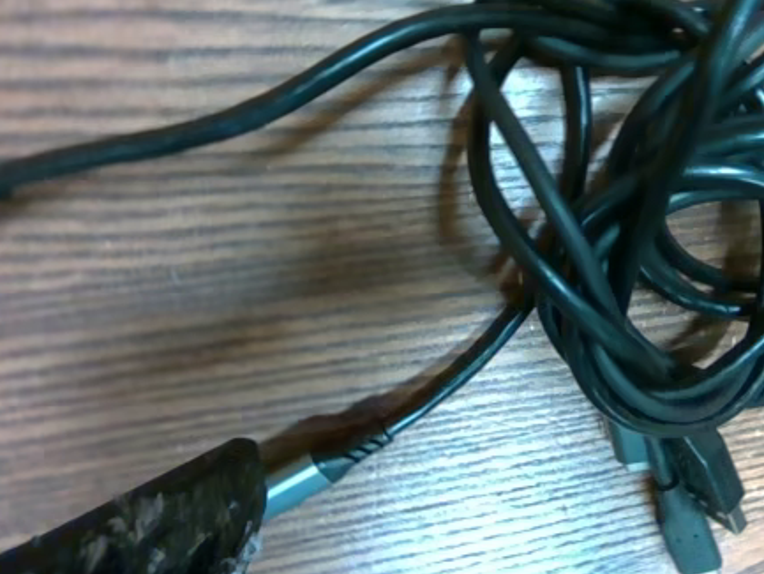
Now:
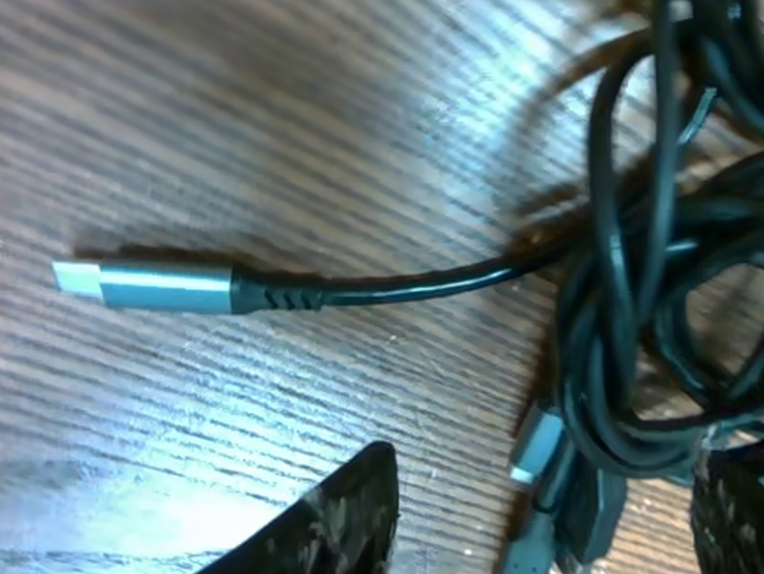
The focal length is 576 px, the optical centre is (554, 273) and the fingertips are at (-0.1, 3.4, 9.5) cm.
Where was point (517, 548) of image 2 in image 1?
[670, 526]
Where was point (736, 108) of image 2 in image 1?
[611, 65]
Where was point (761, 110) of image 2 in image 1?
[631, 53]
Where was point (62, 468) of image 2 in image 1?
out of view
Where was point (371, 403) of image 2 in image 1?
[481, 481]
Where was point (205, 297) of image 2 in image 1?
[306, 485]
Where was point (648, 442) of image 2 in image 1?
[708, 393]
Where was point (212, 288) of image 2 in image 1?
[306, 476]
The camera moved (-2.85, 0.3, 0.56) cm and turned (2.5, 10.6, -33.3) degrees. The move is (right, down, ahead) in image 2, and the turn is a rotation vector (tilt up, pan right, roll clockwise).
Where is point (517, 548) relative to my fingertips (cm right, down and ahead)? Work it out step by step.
Same point in image 1: (670, 526)
Lens distortion: small
Corrected for the turn = (670, 526) rotated by (-2.5, -10.6, 33.3) degrees = (401, 549)
Parallax in x = 401 - 517 = -116 px
Pixels from centre = 401 - 554 = -153 px
Depth = (focal length × move right - pixels from centre × move ahead) / parallax = (576 × (-2.85) - (-153) × 0.56) / (-116) = (-1641.6 - (-85.68)) / (-116) = -1555.92 / (-116) = 13.4 cm
Right of the camera = (x - centre x) × depth / focal length = (517 - 554) × 13.4 / 576 = -0.9 cm
Down from the camera = (y - centre y) × depth / focal length = (548 - 273) × 13.4 / 576 = 6.4 cm
Offset = (right, down, depth) - fingertips = (-0.9, 6.4, 13.4) - (-0.1, 3.4, 9.5) = (-0.8, 3.0, 3.9) cm
Between the fingers? no
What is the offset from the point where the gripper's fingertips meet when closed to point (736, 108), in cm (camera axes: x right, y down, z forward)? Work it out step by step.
Same point in image 1: (611, 65)
Lens distortion: small
Corrected for the turn = (611, 65) rotated by (-2.5, -10.6, 33.3) degrees = (605, 129)
Parallax in x = 605 - 736 = -131 px
Pixels from centre = 605 - 554 = 51 px
Depth = (focal length × move right - pixels from centre × move ahead) / parallax = (576 × (-2.85) - 51 × 0.56) / (-131) = (-1641.6 - 28.56) / (-131) = -1670.16 / (-131) = 12.7 cm
Right of the camera = (x - centre x) × depth / focal length = (736 - 554) × 12.7 / 576 = 4.0 cm
Down from the camera = (y - centre y) × depth / focal length = (108 - 273) × 12.7 / 576 = -3.6 cm
Offset = (right, down, depth) - fingertips = (4.0, -3.6, 12.7) - (-0.1, 3.4, 9.5) = (4.1, -7.0, 3.2) cm
Between the fingers? no
